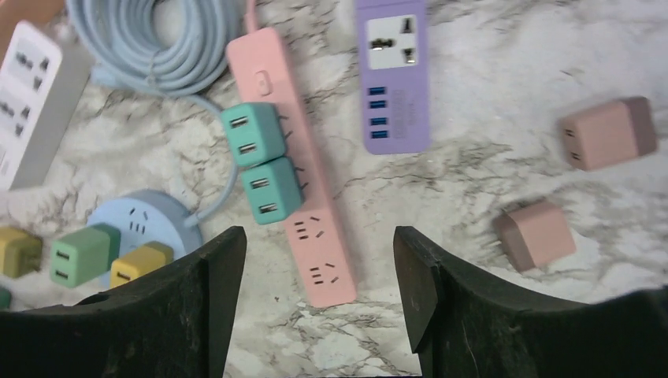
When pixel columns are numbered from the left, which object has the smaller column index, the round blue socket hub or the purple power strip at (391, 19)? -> the round blue socket hub
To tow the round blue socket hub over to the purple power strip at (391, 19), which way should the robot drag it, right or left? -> right
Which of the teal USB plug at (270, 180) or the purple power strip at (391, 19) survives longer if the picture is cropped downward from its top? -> the teal USB plug
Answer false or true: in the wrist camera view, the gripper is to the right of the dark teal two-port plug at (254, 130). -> true
